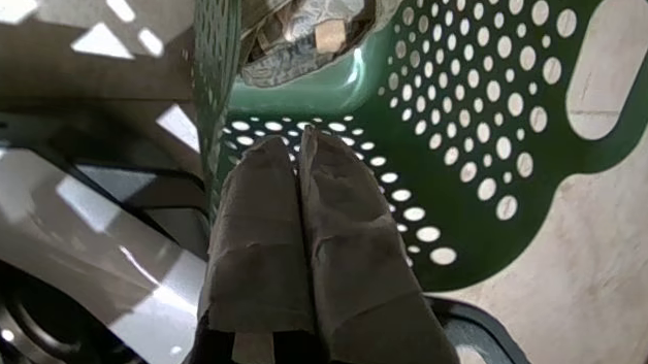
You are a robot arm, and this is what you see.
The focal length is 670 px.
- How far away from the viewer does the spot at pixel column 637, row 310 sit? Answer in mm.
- Estimated at 1145 millimetres.
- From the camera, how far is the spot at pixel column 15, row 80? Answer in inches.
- Estimated at 26.4 inches.
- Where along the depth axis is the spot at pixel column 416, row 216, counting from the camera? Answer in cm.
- The spot at pixel column 416, row 216 sits about 63.5 centimetres away.
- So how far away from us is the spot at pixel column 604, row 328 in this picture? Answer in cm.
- The spot at pixel column 604, row 328 sits about 114.5 centimetres away.
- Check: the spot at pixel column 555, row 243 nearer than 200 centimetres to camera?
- Yes
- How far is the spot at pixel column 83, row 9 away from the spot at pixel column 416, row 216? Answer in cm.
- My estimate is 39.1 centimetres.
